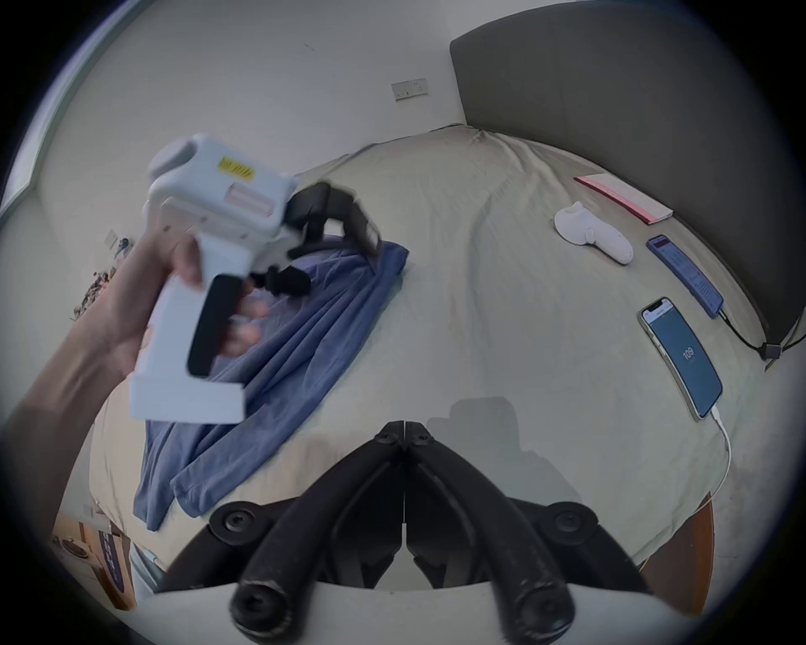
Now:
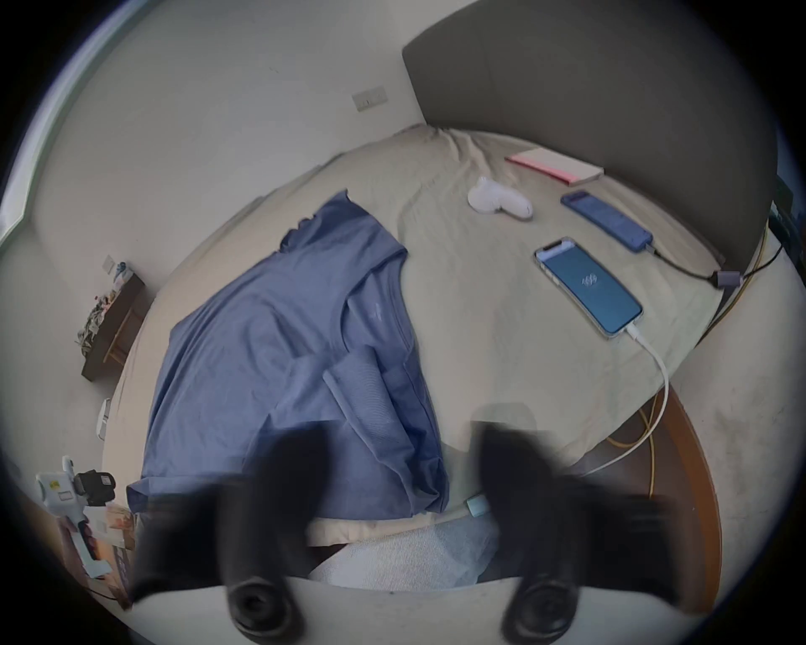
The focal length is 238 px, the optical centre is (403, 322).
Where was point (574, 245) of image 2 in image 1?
[672, 307]
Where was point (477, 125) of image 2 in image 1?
[530, 135]
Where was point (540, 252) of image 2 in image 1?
[646, 312]
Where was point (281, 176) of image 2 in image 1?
[305, 162]
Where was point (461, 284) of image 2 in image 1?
[574, 343]
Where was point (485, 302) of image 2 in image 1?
[603, 374]
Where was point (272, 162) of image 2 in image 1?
[297, 146]
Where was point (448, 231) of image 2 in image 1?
[541, 262]
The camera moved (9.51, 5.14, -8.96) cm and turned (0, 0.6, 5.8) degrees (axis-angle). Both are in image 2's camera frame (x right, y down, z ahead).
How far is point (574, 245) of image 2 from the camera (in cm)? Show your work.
Match in image 1: (672, 307)
Lens distortion: too large to triangulate
Depth by eye ≈ 26.1 cm
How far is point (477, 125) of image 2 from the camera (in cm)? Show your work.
Match in image 1: (530, 135)
Lens distortion: too large to triangulate
Depth by eye ≈ 68.6 cm
